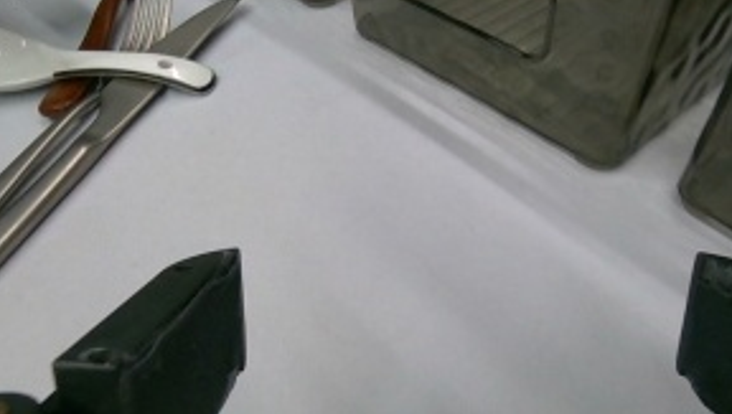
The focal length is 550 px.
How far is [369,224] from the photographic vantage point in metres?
0.19

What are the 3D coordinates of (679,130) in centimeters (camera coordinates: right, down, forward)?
(12.1, -2.9, 20.5)

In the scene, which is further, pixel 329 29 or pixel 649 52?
pixel 329 29

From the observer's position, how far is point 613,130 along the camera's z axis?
18.4 centimetres

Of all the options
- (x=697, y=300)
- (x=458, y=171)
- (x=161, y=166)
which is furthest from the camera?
(x=161, y=166)

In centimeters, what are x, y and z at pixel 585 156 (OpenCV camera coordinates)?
(8.0, -1.8, 19.7)

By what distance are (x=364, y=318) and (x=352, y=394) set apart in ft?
0.08

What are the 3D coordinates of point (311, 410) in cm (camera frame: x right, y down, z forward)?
(-1.5, 5.5, 14.8)

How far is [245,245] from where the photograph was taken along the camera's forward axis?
192 mm

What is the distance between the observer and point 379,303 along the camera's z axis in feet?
0.55

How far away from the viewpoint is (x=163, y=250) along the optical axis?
0.19 meters

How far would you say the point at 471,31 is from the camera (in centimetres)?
21.0

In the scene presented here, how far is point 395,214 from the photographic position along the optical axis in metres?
0.19

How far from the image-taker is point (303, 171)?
0.701 feet

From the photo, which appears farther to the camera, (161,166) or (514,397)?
(161,166)

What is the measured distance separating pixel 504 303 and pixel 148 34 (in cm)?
22.2

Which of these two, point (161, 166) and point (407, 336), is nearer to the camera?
point (407, 336)

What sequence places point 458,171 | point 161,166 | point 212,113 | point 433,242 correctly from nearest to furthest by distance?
point 433,242, point 458,171, point 161,166, point 212,113

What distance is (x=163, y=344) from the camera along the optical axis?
0.07 meters

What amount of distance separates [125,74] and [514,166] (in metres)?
0.17

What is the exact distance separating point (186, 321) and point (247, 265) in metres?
0.11

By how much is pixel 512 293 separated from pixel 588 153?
65 millimetres

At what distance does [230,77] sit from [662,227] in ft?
0.64
